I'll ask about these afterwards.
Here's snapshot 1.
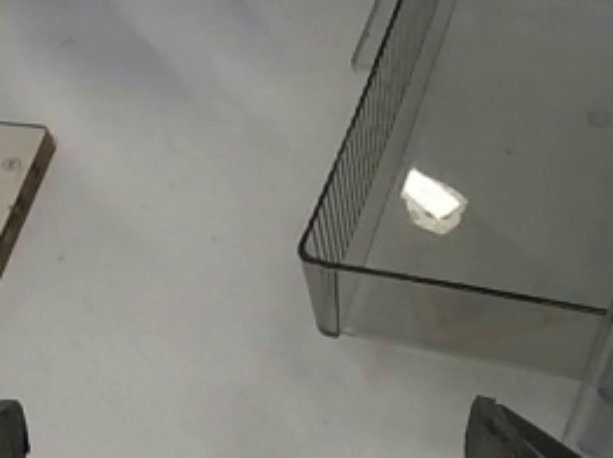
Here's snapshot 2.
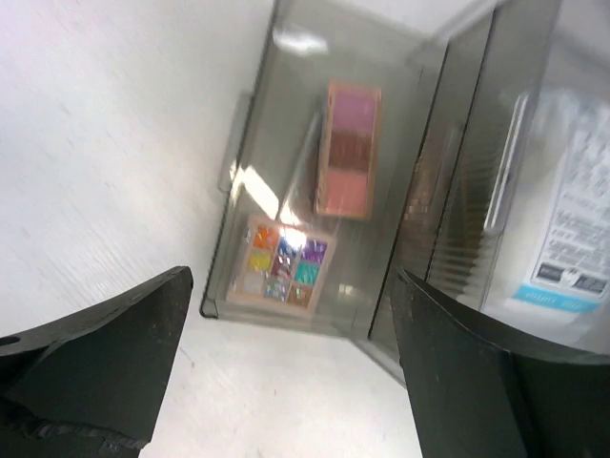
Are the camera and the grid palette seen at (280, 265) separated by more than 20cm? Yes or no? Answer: yes
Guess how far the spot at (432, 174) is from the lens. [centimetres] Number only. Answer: 24.9
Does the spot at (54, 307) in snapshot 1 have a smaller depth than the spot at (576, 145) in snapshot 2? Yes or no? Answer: no
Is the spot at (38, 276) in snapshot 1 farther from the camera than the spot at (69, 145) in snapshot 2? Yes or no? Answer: yes
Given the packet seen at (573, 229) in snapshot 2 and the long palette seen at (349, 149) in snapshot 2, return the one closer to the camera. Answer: packet
